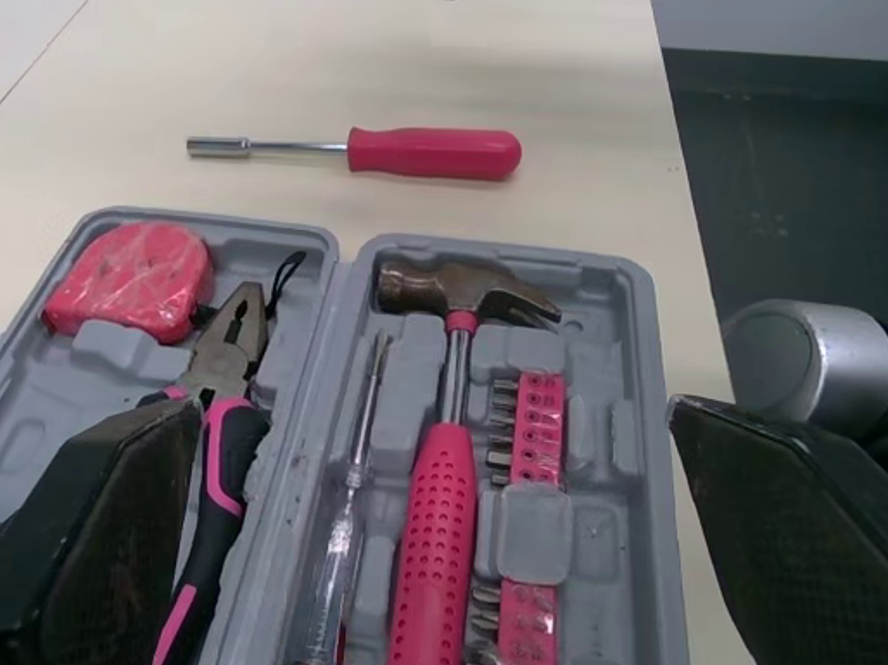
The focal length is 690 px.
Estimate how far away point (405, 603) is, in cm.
20.0
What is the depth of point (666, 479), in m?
0.220
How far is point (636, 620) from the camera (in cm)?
20.2
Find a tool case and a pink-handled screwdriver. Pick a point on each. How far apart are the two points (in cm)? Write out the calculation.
Tool case: pixel (9, 394), depth: about 25.2 cm
Pink-handled screwdriver: pixel (424, 152), depth: about 33.4 cm
Offset in the image plane: about 19.5 cm
Depth offset = 33.4 - 25.2 = 8.2 cm
Distance = sqrt(offset in the image plane^2 + depth offset^2) = sqrt(19.5^2 + 8.2^2) = 21.2 cm
